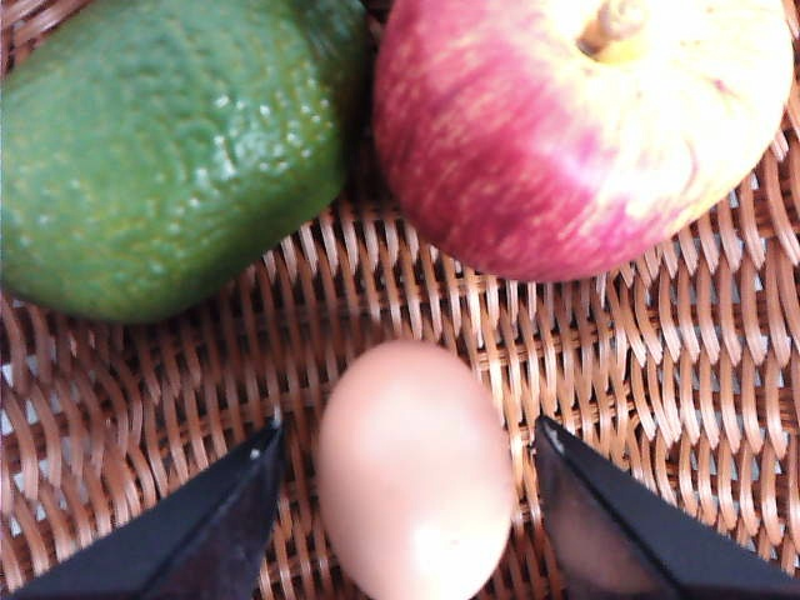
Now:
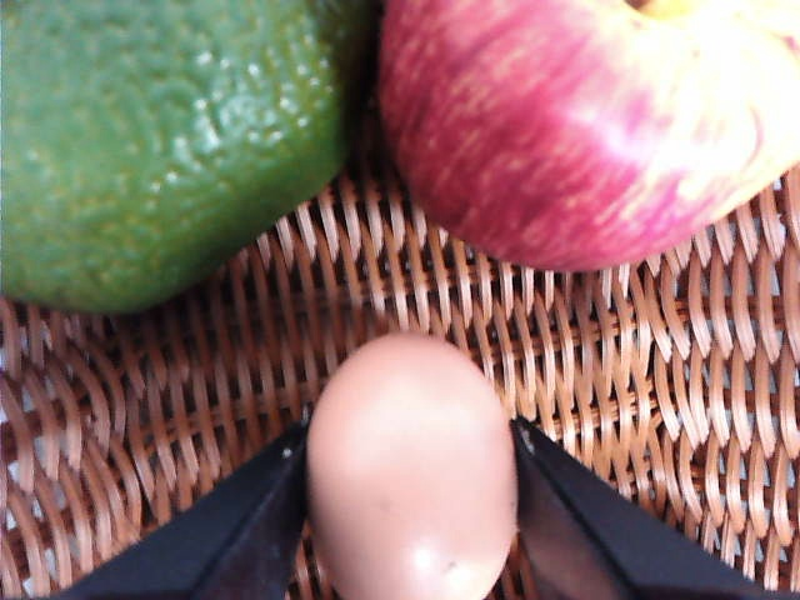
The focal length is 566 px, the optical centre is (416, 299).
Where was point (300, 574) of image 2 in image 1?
[303, 567]
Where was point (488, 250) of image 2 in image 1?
[471, 264]
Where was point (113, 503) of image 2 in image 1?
[130, 499]
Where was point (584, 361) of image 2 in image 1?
[565, 367]
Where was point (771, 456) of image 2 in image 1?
[737, 452]
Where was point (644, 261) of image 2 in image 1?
[619, 273]
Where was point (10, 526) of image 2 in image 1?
[40, 517]
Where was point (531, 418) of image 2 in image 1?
[520, 419]
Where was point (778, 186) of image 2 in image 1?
[734, 205]
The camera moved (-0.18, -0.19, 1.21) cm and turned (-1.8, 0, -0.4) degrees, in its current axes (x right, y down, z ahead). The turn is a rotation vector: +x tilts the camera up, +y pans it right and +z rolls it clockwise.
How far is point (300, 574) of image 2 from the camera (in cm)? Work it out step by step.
Match in image 1: (303, 567)
Lens distortion: small
Corrected for the turn = (303, 567) rotated by (1.8, 0, 0.4) degrees = (303, 545)
Shift in y = 545 - 574 = -29 px
Pixels from centre = 545 - 299 = 246 px
Depth = (focal length * move down - pixels from centre * move ahead) / shift = (566 * (-0.19) - 246 * 1.21) / (-29) = (-107.54 - 297.66) / (-29) = -405.2 / (-29) = 14.0 cm
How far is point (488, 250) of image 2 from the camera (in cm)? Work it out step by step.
Match in image 1: (471, 264)
Lens distortion: small
Corrected for the turn = (471, 264) rotated by (1.8, 0, 0.4) degrees = (471, 246)
Shift in x = 471 - 488 = -17 px
Pixels from centre = 471 - 416 = 55 px
Depth = (focal length * move right - pixels from centre * move ahead) / shift = (566 * (-0.18) - 55 * 1.21) / (-17) = (-101.88 - 66.55) / (-17) = -168.43 / (-17) = 9.9 cm
